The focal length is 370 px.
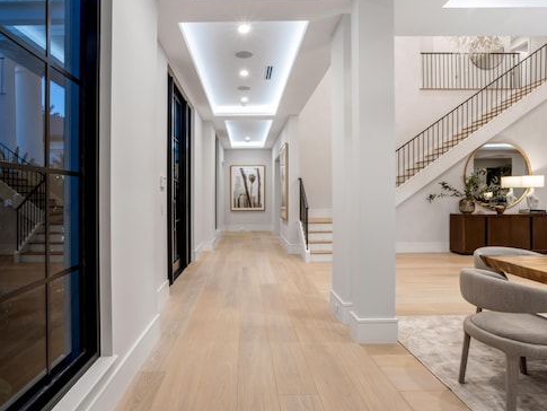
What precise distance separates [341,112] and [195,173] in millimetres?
3706

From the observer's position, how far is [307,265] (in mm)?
6018

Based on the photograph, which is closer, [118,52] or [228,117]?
[118,52]

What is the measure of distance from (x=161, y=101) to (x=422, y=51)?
7.50 m

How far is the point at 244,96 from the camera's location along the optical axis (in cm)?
621

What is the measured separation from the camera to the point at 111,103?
1.92 meters

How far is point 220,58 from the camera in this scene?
4498 millimetres

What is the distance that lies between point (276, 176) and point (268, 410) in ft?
30.5

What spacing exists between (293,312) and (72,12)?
2.95 metres

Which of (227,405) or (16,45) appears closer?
(16,45)

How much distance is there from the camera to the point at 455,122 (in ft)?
28.7

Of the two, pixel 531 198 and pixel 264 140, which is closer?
pixel 531 198

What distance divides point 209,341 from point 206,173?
514cm

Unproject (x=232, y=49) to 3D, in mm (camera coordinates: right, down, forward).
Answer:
(-480, -1826, 4239)

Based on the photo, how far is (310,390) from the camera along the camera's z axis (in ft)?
7.03

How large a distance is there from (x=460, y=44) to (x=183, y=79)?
6.12 m

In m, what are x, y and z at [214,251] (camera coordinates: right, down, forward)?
(-1.23, 0.94, 7.57)

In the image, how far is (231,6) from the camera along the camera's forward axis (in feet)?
9.84

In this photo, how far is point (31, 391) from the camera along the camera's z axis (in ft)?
4.55

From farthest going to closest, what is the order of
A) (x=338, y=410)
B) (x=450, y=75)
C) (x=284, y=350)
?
(x=450, y=75)
(x=284, y=350)
(x=338, y=410)

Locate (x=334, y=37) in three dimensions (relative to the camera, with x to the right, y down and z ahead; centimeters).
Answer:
(58, -162, 356)

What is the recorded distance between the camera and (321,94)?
887 cm

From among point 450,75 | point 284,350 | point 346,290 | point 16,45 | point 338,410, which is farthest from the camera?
point 450,75
